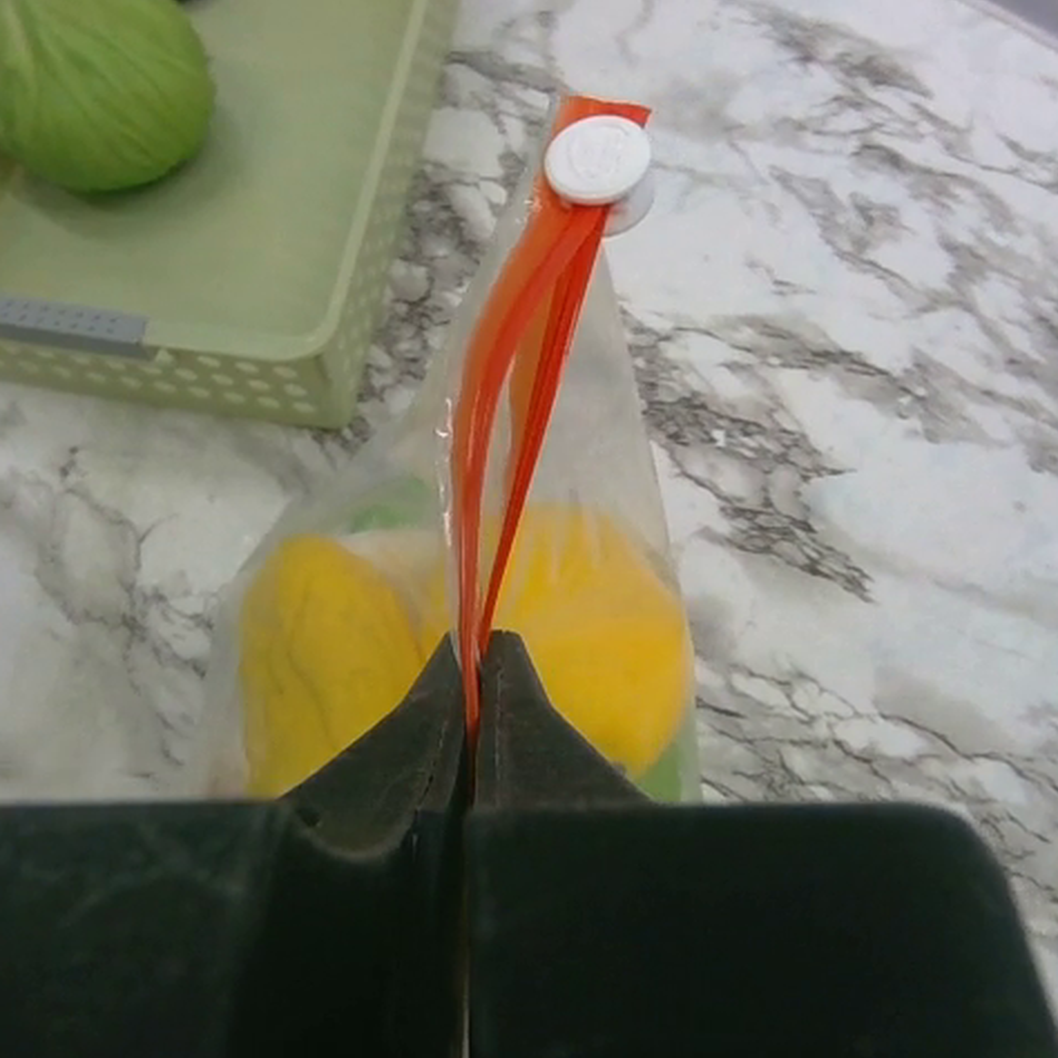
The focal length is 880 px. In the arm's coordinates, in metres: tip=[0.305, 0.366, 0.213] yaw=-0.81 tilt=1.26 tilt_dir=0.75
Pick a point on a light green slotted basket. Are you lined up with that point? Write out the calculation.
Light green slotted basket: pixel (219, 289)
Going straight down, the gripper lands at: (497, 789)
Offset right in the image: about -0.126 m
Offset up in the image: about 0.221 m
Image right, in the arm's axes = (cos(yaw), sin(yaw)) = (cos(-0.81), sin(-0.81)) = (0.689, -0.724)
Image up, in the arm's axes = (-sin(yaw), cos(yaw)) = (0.724, 0.689)
Move = offset right * image right + offset up * image up = -0.126 * (0.689, -0.724) + 0.221 * (0.724, 0.689) = (0.073, 0.243) m
New position = tip + move = (0.305, 0.366) + (0.073, 0.243) = (0.378, 0.609) m
Length of the move = sqrt(0.073^2 + 0.243^2) = 0.254 m
Lined up (within 0.02 m)? 0.254 >= 0.02, so no
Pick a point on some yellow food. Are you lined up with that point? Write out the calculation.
Yellow food: pixel (329, 657)
Going straight down, the gripper lands at: (497, 789)
Offset right in the image: about -0.039 m
Offset up in the image: about 0.015 m
Image right, in the arm's axes = (cos(yaw), sin(yaw)) = (cos(-0.81), sin(-0.81)) = (0.689, -0.724)
Image up, in the arm's axes = (-sin(yaw), cos(yaw)) = (0.724, 0.689)
Move = offset right * image right + offset up * image up = -0.039 * (0.689, -0.724) + 0.015 * (0.724, 0.689) = (-0.016, 0.039) m
New position = tip + move = (0.305, 0.366) + (-0.016, 0.039) = (0.289, 0.405) m
Length of the move = sqrt((-0.016)^2 + 0.039^2) = 0.042 m
Lined up (within 0.02 m)? 0.042 >= 0.02, so no
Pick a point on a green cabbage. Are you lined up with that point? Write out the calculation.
Green cabbage: pixel (92, 88)
Going straight down, the gripper lands at: (497, 789)
Offset right in the image: about -0.162 m
Offset up in the image: about 0.265 m
Image right, in the arm's axes = (cos(yaw), sin(yaw)) = (cos(-0.81), sin(-0.81)) = (0.689, -0.724)
Image up, in the arm's axes = (-sin(yaw), cos(yaw)) = (0.724, 0.689)
Move = offset right * image right + offset up * image up = -0.162 * (0.689, -0.724) + 0.265 * (0.724, 0.689) = (0.080, 0.300) m
New position = tip + move = (0.305, 0.366) + (0.080, 0.300) = (0.385, 0.666) m
Length of the move = sqrt(0.080^2 + 0.300^2) = 0.310 m
Lined up (within 0.02 m)? 0.310 >= 0.02, so no
